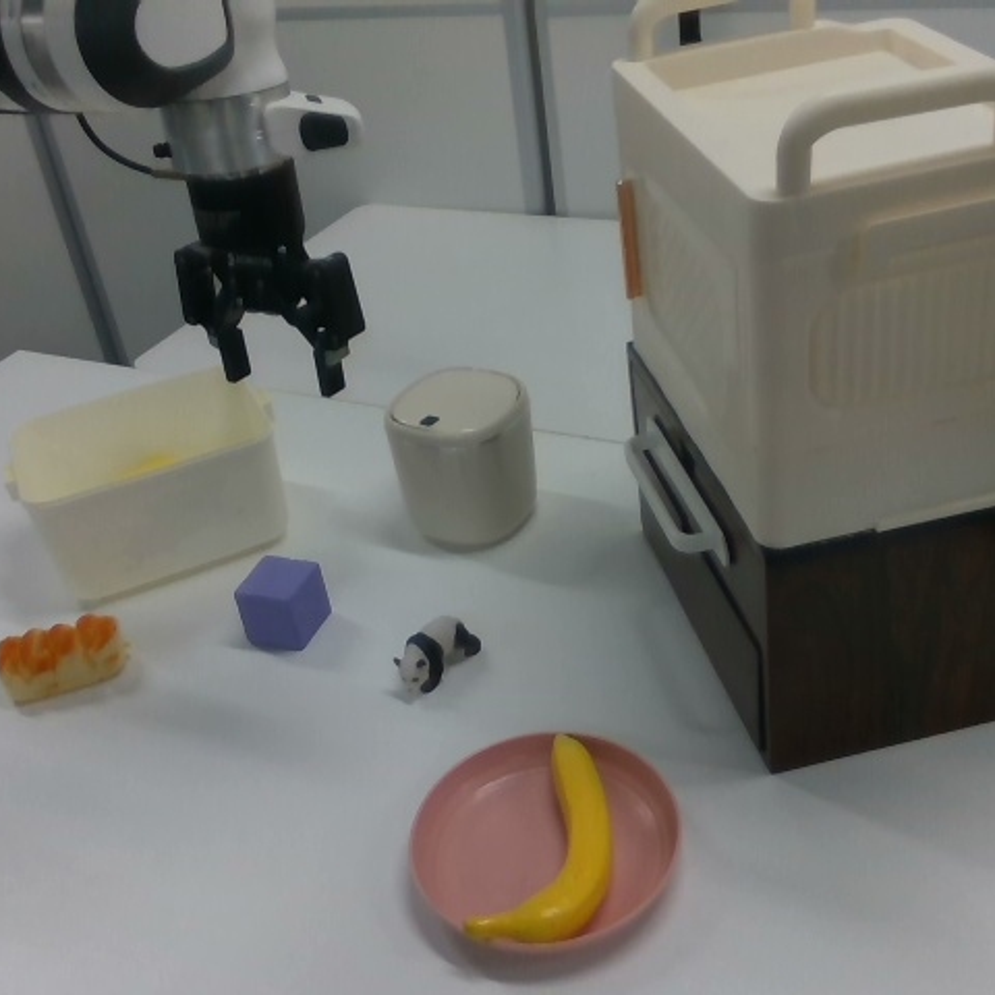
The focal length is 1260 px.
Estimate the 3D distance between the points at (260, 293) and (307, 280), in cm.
3.5
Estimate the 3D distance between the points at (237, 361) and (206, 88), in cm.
22.3
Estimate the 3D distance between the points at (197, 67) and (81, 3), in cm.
7.7
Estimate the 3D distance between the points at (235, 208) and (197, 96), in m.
0.074
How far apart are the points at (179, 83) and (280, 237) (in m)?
0.139
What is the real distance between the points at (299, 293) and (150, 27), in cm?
22.5
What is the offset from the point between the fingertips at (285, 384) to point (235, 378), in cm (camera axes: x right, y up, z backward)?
-4.0, 0.6, -1.4
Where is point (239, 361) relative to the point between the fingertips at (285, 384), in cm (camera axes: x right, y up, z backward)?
-3.7, 1.9, -1.5
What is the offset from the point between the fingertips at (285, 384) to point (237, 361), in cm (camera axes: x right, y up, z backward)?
-3.9, 1.9, -1.3
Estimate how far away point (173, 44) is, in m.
0.731
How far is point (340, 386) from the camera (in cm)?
91.5
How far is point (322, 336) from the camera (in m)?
0.888
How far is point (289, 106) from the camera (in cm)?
82.6
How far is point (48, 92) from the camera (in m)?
0.747
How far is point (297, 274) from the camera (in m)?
0.875
